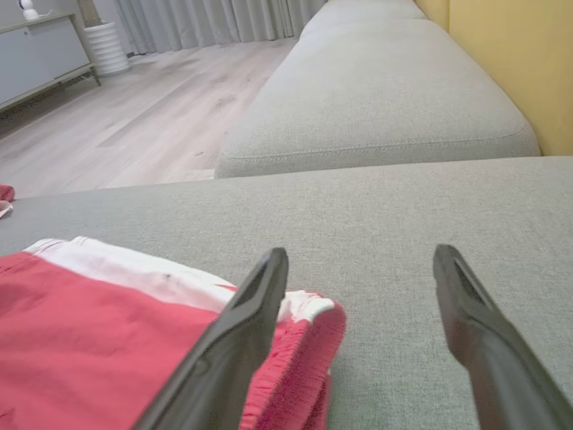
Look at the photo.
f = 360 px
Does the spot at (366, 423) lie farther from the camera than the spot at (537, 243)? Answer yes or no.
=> no
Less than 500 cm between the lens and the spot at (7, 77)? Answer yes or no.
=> yes
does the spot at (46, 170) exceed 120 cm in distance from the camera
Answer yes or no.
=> yes
